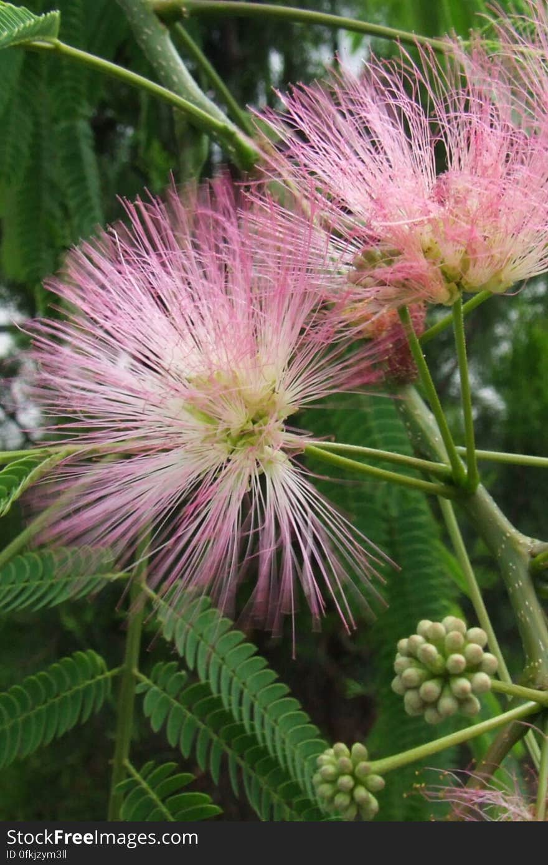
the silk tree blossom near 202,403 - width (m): 0.058
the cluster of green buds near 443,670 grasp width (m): 0.013
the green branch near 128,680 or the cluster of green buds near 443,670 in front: cluster of green buds
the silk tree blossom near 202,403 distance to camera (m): 0.173
